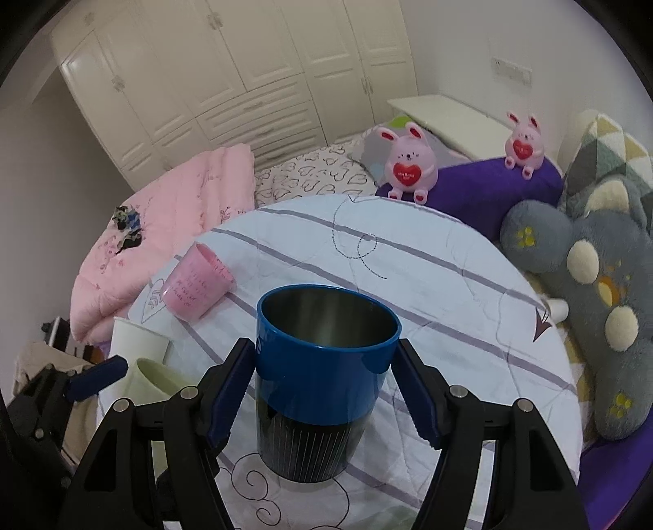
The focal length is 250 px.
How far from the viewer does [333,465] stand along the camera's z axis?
0.358 ft

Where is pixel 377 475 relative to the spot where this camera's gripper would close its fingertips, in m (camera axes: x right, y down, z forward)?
(0.036, 0.097, 0.002)

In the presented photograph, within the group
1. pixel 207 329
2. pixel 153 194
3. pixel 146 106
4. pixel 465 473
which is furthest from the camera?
pixel 146 106

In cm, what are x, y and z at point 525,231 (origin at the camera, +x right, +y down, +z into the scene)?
(47.2, -11.2, 43.5)

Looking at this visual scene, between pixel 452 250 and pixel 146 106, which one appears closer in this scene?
pixel 452 250

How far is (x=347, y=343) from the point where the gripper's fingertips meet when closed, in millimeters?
13

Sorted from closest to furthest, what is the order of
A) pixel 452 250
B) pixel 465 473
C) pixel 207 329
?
pixel 465 473
pixel 452 250
pixel 207 329

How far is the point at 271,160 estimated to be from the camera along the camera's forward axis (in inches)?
66.29

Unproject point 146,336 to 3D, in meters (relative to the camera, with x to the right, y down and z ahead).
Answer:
(-0.172, 0.055, 0.198)

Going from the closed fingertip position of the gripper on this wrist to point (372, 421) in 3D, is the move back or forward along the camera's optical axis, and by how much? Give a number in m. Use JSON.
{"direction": "forward", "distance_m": 0.027}

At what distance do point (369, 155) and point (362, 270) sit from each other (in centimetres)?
95.5

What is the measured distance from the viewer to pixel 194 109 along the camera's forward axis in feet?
4.088

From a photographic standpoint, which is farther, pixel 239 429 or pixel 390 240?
pixel 390 240

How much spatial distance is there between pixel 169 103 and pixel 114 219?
0.939 metres

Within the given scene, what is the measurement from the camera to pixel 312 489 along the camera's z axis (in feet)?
0.440

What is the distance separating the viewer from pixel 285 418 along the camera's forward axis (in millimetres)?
95

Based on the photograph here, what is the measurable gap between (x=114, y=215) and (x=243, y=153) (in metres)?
0.750

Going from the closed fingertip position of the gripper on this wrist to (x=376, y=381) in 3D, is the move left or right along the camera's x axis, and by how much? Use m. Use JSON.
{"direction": "right", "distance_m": 0.022}

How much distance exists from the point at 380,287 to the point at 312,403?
145 millimetres

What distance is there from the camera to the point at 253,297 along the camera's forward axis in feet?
0.819

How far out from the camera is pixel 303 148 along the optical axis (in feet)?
5.451

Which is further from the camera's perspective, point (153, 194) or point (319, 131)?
point (319, 131)

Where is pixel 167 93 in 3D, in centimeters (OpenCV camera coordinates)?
(-103.0, -124.3, 108.4)

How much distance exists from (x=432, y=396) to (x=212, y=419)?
7.1 centimetres

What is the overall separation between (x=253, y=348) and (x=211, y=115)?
1.814m

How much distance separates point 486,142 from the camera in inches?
28.29

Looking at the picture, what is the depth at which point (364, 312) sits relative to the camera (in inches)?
4.99
